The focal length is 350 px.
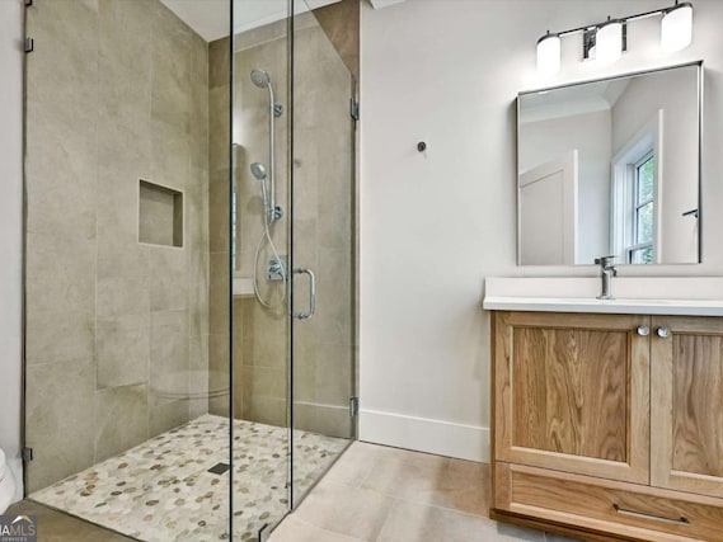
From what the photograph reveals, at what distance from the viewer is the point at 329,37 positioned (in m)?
1.97

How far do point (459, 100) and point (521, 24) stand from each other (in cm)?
46

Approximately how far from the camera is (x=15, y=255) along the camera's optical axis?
4.95 ft

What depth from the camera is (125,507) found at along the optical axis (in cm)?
144

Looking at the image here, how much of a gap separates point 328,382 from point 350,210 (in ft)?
3.24

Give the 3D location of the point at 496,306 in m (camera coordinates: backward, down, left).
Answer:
(-1.33, 0.13, -0.51)

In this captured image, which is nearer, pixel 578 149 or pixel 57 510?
pixel 57 510

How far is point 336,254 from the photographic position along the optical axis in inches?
76.6

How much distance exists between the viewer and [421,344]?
6.67 ft

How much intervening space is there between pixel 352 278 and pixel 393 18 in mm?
1545

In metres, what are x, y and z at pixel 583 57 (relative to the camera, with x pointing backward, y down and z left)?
(-1.71, -1.03, -1.08)

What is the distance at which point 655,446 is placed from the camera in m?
1.16

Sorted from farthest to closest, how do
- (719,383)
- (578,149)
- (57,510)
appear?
1. (578,149)
2. (57,510)
3. (719,383)

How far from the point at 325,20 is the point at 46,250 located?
1819 mm

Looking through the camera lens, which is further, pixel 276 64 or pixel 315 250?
pixel 315 250

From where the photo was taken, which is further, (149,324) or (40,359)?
(149,324)

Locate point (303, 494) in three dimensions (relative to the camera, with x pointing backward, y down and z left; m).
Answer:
(-1.57, 0.99, 0.26)

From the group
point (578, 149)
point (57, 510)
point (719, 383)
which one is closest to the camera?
point (719, 383)

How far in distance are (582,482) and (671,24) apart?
1.95m

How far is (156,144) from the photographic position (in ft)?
6.50

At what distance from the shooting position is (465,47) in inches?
75.8

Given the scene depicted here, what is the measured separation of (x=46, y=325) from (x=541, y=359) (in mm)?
2089

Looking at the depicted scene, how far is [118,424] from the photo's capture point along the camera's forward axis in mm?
1775
